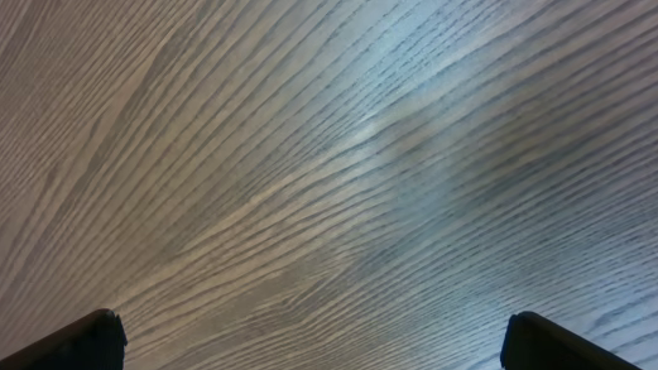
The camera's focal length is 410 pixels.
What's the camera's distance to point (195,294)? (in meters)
Roughly 0.320 m from the viewpoint.
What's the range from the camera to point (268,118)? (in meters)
Roughly 0.262 m.
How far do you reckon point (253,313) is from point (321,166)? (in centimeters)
About 13.0 cm, straight-line.
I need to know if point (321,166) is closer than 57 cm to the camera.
Yep.
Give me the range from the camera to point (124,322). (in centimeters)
35.5 cm, roughly.
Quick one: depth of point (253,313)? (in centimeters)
Maybe 30.7 cm.
